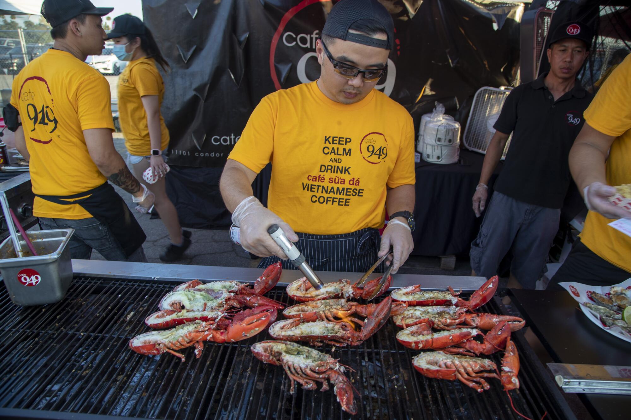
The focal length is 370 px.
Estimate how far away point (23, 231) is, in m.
1.946
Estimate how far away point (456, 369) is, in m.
1.592
